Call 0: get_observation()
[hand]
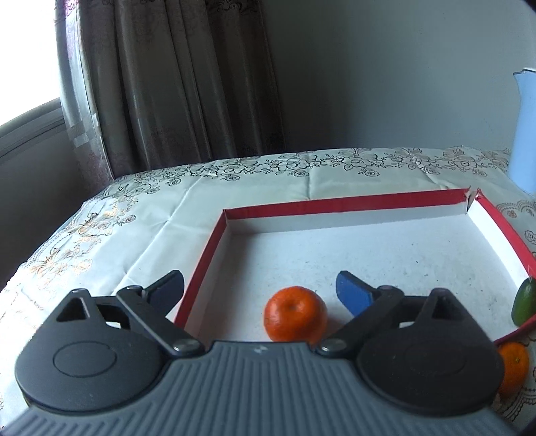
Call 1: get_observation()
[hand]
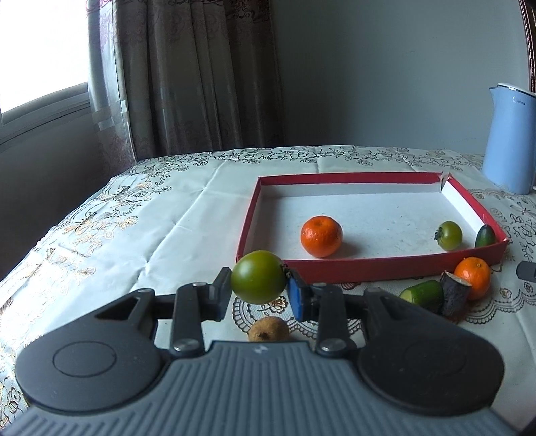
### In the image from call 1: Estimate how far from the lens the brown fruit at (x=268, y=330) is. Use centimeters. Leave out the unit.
16.7

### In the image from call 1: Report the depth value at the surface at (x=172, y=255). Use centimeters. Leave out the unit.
27.9

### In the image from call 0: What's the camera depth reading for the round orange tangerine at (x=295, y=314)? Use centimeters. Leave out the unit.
15.4

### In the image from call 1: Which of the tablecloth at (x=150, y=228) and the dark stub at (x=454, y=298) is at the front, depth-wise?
dark stub

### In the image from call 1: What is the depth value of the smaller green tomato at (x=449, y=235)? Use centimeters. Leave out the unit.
22.8

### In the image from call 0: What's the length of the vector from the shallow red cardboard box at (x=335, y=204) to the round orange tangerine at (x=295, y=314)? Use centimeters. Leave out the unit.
15.0

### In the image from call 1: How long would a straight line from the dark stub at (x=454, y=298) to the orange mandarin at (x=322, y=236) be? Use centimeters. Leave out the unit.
14.2

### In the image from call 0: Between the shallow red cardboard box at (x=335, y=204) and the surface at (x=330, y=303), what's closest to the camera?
surface at (x=330, y=303)

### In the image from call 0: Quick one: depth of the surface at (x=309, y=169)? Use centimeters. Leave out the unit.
42.2

